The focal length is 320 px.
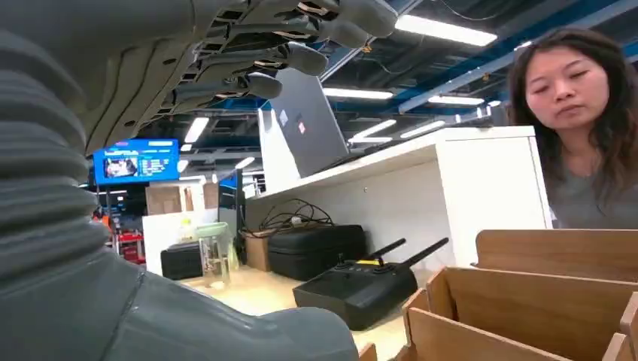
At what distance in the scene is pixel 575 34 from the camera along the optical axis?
2.010 feet

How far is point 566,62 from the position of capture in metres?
0.618
